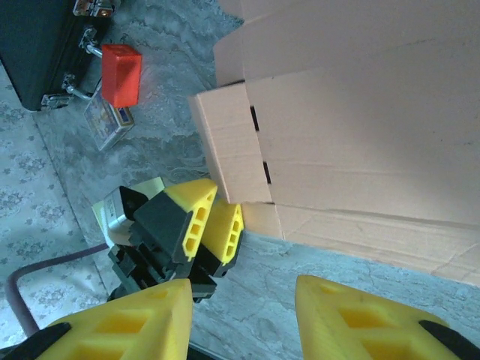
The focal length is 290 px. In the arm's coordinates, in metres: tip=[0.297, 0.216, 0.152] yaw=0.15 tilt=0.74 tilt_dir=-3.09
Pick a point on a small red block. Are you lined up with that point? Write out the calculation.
Small red block: pixel (121, 73)
Spot straight below the gripper: (381, 179)
Error right in the image ~ -0.262 m
Error up in the image ~ 0.063 m
Image right, in the arm's axes = (cos(yaw), sin(yaw)) = (cos(0.15), sin(0.15)) = (0.989, 0.149)
Image up, in the arm's axes = (-sin(yaw), cos(yaw)) = (-0.149, 0.989)
Move = error right * image right + error up * image up = -0.262 * (0.989, 0.149) + 0.063 * (-0.149, 0.989) = (-0.269, 0.023) m
Goal = tip + move = (0.297, 0.216) + (-0.269, 0.023) = (0.028, 0.239) m
Distance to move = sqrt((-0.269)**2 + 0.023**2) = 0.270 m
Lined up (within 0.02 m)? 0.270 >= 0.02, so no
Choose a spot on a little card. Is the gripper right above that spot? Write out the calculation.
Little card: pixel (113, 123)
Spot straight below the gripper: (381, 179)
Error right in the image ~ -0.312 m
Error up in the image ~ 0.005 m
Image right, in the arm's axes = (cos(yaw), sin(yaw)) = (cos(0.15), sin(0.15)) = (0.989, 0.149)
Image up, in the arm's axes = (-sin(yaw), cos(yaw)) = (-0.149, 0.989)
Move = error right * image right + error up * image up = -0.312 * (0.989, 0.149) + 0.005 * (-0.149, 0.989) = (-0.309, -0.042) m
Goal = tip + move = (0.297, 0.216) + (-0.309, -0.042) = (-0.012, 0.174) m
Distance to move = sqrt((-0.309)**2 + (-0.042)**2) = 0.312 m
Lined up (within 0.02 m)? 0.312 >= 0.02, so no
